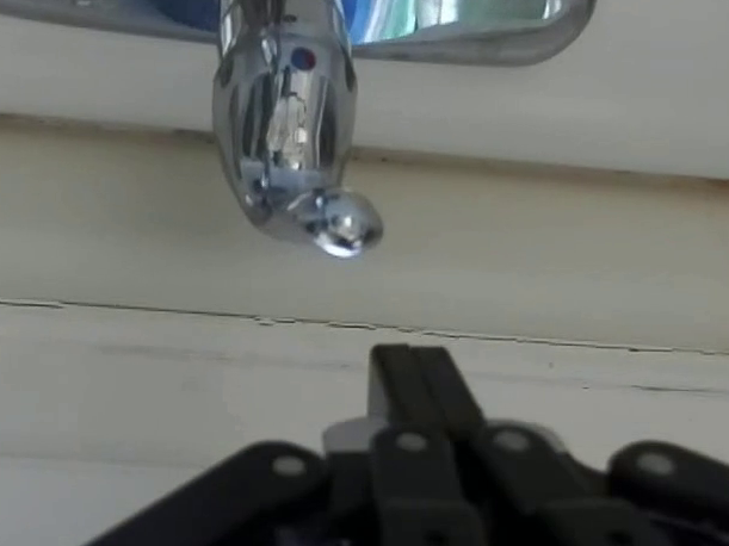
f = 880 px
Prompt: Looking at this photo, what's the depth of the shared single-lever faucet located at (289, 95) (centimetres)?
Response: 26.4 centimetres.

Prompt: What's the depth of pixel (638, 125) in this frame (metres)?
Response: 0.430 metres.

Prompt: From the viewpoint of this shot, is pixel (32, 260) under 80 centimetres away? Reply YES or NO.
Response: YES.

